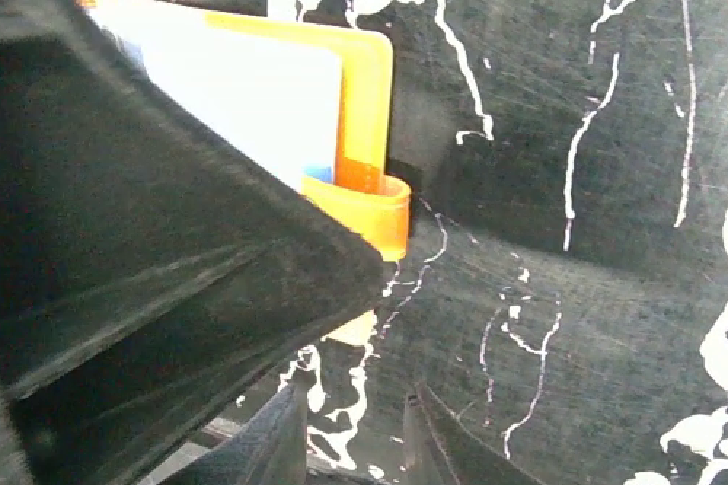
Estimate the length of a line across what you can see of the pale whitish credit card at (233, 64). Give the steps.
Actual size: about 7.4 cm
Edges: (143, 0), (337, 138)
Size in pixels = sqrt((337 - 143)^2 + (138 - 0)^2) = 238 px
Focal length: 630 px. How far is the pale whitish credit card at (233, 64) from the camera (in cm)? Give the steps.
Depth = focal length * actual size / size in pixels = 630 * 7.4 / 238 = 19.6 cm
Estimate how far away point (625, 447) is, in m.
0.213
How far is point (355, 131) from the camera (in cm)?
18.6
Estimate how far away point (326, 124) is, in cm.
19.1
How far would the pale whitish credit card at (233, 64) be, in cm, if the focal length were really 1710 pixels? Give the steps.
Depth = focal length * actual size / size in pixels = 1710 * 7.4 / 238 = 53.2 cm
